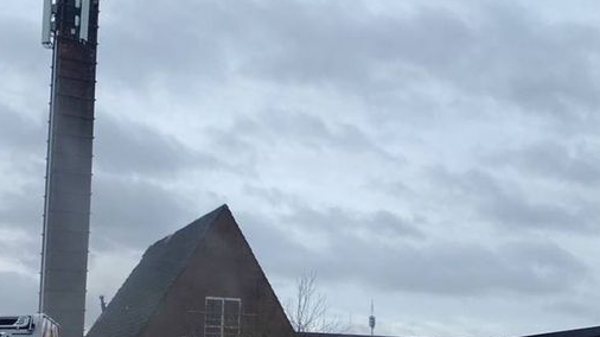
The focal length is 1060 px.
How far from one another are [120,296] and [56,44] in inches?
463

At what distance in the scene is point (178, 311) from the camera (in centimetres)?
4230

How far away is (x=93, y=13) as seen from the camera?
48.3 meters

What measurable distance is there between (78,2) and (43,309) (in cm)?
1348

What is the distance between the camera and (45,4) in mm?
48203

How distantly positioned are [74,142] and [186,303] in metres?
8.64

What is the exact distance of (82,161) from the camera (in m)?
45.7

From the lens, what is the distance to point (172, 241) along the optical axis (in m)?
49.0

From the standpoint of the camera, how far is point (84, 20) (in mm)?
47633

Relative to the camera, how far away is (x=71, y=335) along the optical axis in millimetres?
44449

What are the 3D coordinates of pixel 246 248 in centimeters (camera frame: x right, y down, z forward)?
(-219, 331, 4426)

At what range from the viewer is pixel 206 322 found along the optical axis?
42774 millimetres

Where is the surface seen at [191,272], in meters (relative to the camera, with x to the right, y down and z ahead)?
(-4.26, 4.14, 42.94)

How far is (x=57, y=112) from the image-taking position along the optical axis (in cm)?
4575

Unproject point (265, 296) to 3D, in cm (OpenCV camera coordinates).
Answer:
(-140, 520, 4357)

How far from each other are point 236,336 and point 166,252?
7959mm

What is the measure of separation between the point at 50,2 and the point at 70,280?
1241 cm
